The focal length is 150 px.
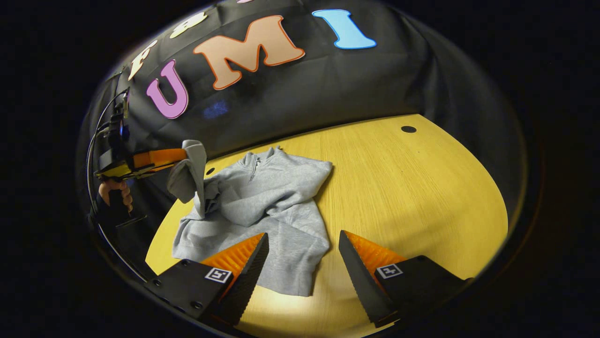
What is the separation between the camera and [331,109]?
1.656 feet

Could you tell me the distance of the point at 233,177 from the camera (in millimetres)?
501

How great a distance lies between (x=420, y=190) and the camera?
22.8 centimetres

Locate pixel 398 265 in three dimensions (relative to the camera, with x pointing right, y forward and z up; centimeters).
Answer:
(6.3, 6.2, -6.7)

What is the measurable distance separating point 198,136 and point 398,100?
89.8 cm

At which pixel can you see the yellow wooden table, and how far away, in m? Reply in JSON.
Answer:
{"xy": [422, 187], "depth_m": 0.230}

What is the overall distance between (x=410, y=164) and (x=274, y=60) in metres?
0.555

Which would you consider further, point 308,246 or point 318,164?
point 318,164

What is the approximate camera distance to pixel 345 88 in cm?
43.7

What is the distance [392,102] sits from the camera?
444 millimetres

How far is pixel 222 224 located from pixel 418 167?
503 millimetres

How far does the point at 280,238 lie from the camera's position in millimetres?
238

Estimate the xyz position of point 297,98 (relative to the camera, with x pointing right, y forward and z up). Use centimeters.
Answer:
(-1.1, 48.4, 30.3)

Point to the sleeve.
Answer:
(190, 173)

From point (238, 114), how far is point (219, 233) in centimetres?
49.3

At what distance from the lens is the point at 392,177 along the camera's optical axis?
11.27 inches

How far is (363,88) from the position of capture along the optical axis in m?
0.423

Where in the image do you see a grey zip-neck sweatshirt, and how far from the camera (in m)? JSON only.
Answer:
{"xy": [276, 211], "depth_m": 0.280}

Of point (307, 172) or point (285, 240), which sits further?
point (307, 172)
